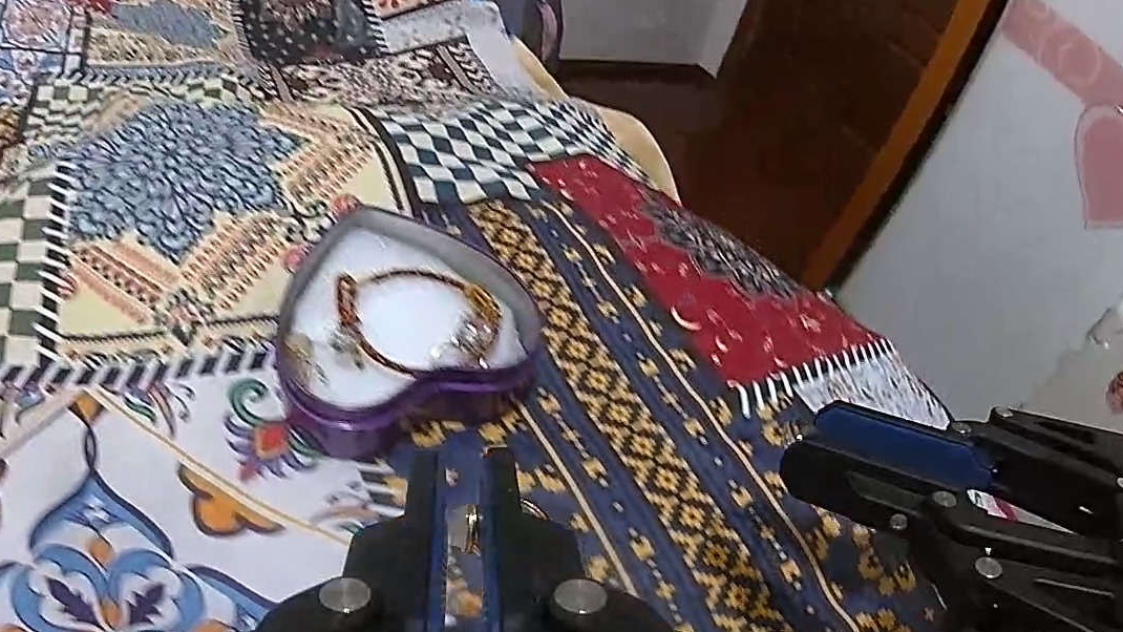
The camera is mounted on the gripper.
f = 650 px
Operator: gripper aperture needed for the heart-shaped jewelry box (centimeters)?
Robot: 10.0 centimetres
Operator: Range to the patchwork-print bedspread located at x=19, y=443 (centimeters)?
Robot: 17.9 centimetres
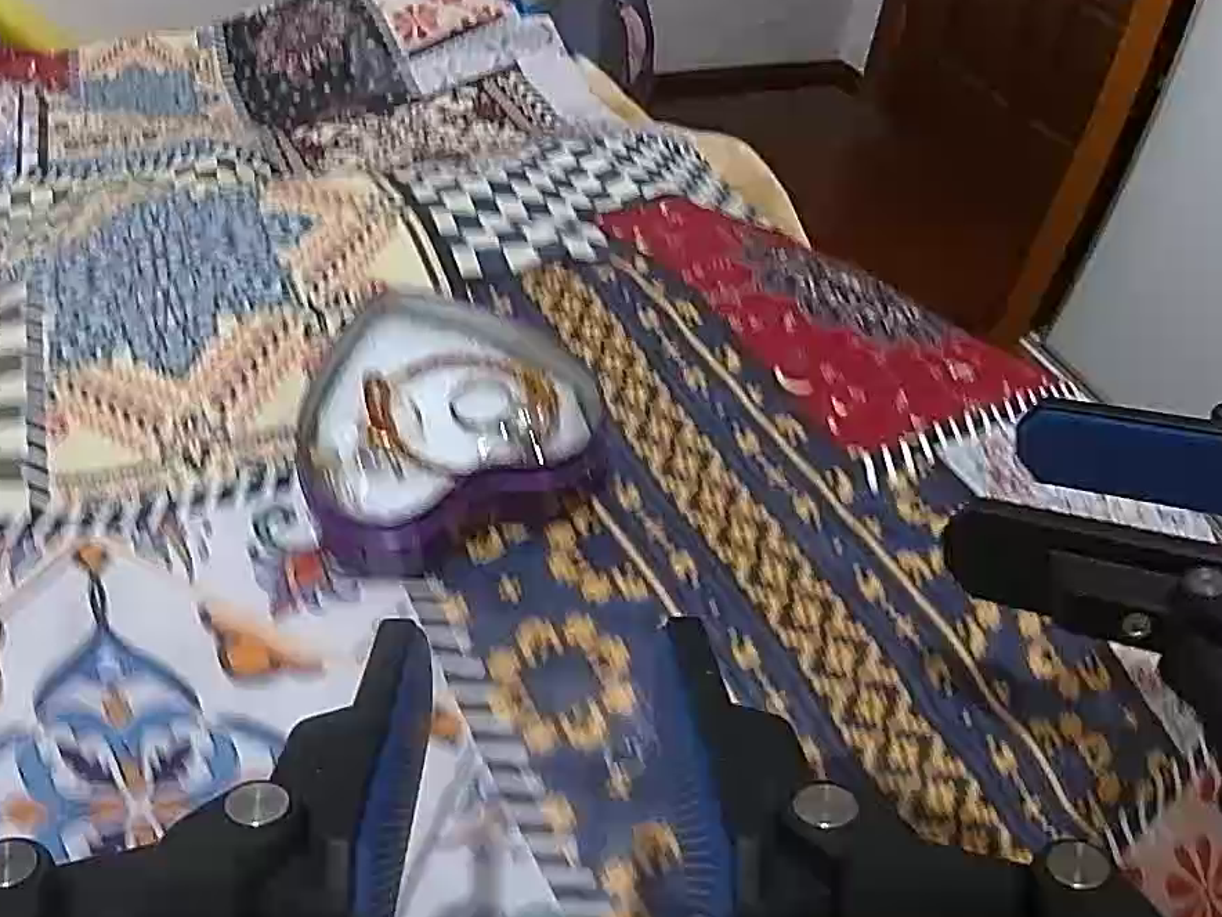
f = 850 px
Operator: gripper aperture needed for the heart-shaped purple metal tin (centimeters)?
Robot: 10.0 centimetres
Operator: Range to the heart-shaped purple metal tin (centimeters)?
Robot: 26.1 centimetres
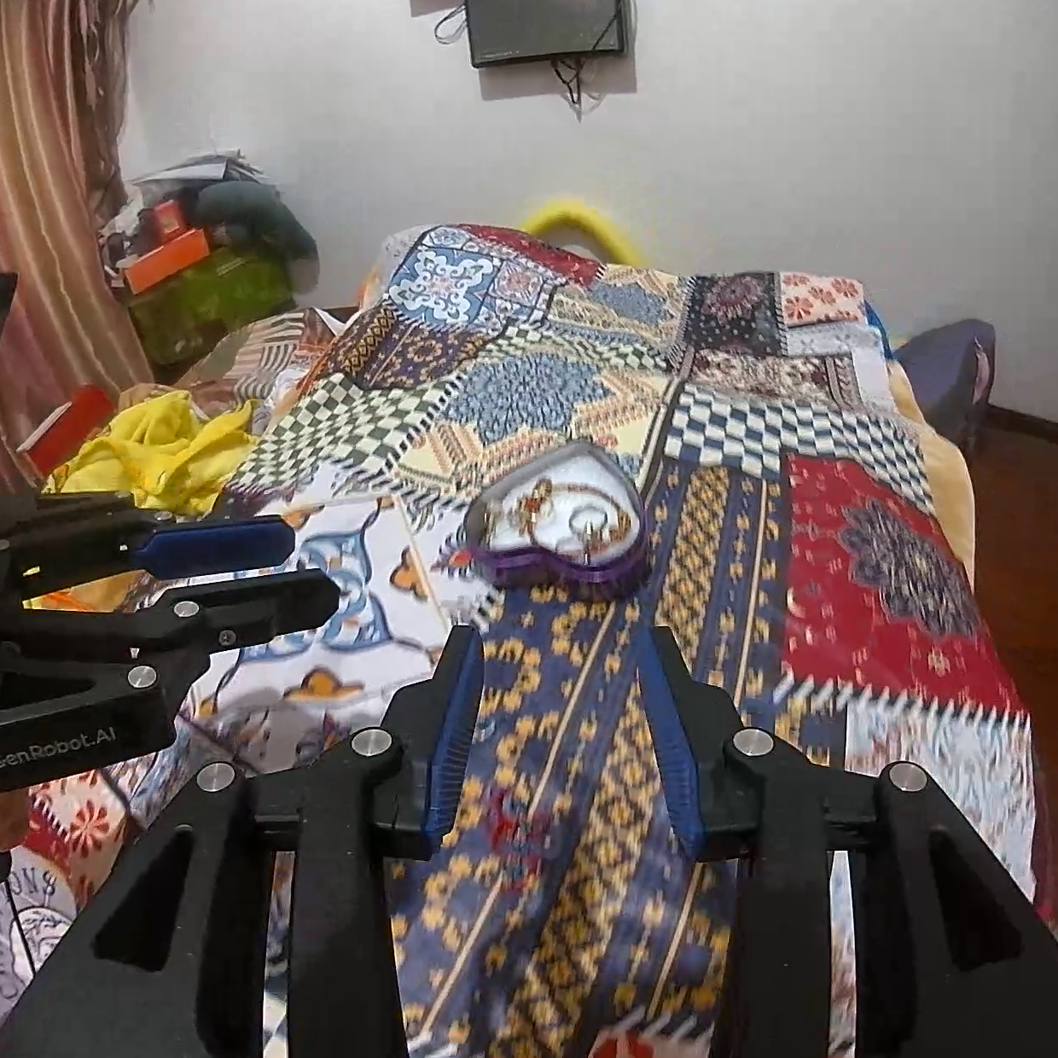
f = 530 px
Operator: Range to the heart-shaped jewelry box (centimeters)?
Robot: 29.5 centimetres
